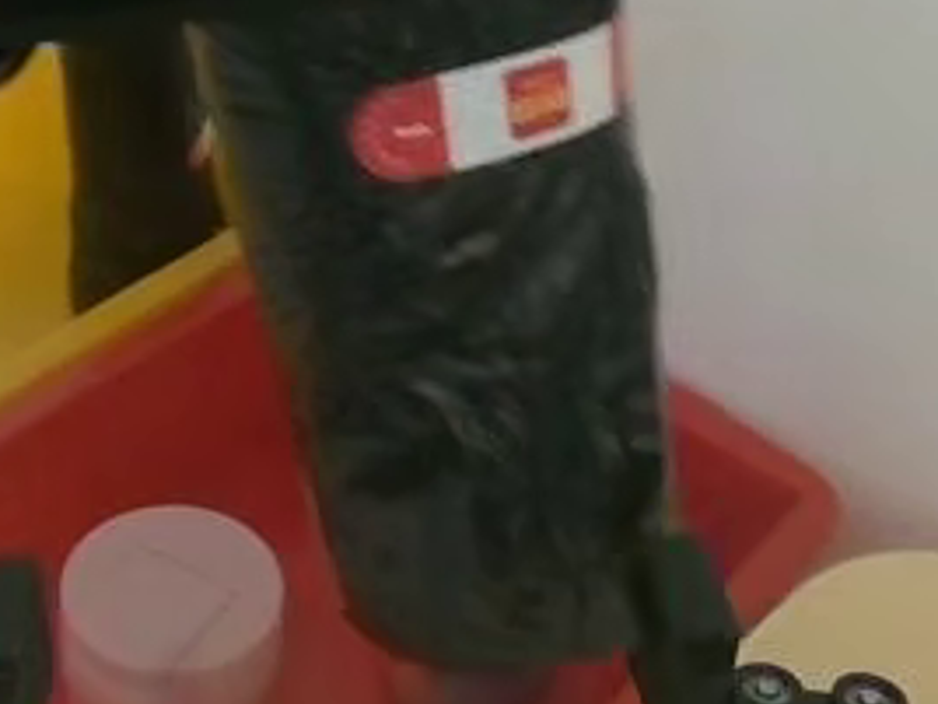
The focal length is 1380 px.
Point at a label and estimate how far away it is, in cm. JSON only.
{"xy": [537, 99], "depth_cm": 15.2}
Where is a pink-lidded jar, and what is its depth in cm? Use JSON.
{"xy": [173, 593], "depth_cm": 30.2}
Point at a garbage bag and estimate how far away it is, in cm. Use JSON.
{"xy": [428, 138], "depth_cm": 15.2}
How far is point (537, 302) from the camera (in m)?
0.160
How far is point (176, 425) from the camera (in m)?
0.409
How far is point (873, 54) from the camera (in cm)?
31.6
